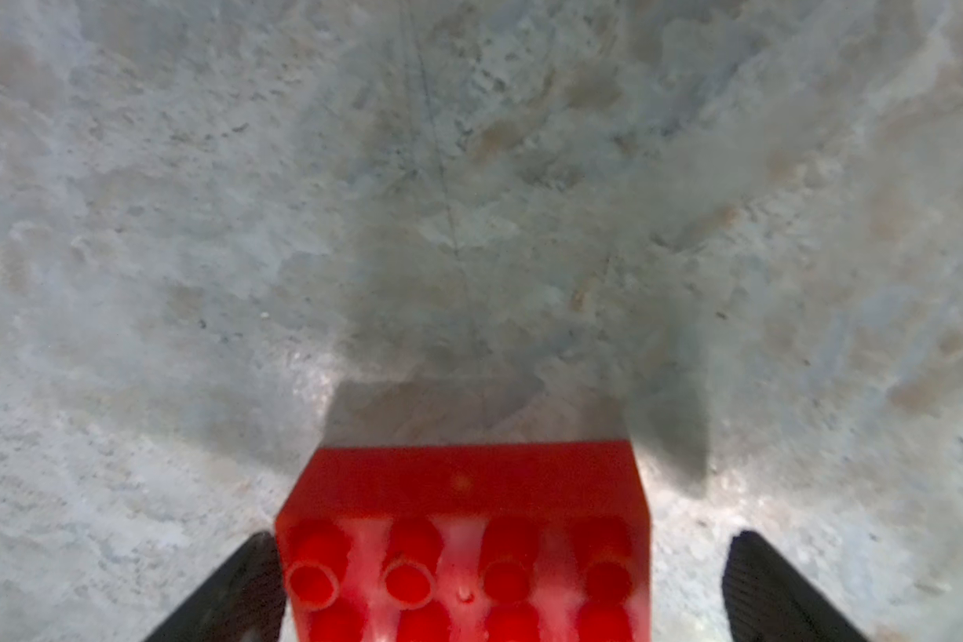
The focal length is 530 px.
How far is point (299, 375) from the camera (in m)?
0.104
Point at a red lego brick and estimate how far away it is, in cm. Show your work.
Position in the image: (457, 554)
Edges: (283, 563), (649, 563)
Size in the image = 649 - 283 = 366 px
Real size ≈ 5.9 cm
Depth = focal length * real size / size in the image = 530 * 5.9 / 366 = 8.5 cm
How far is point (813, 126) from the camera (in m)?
0.087
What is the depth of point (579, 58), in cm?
8.6
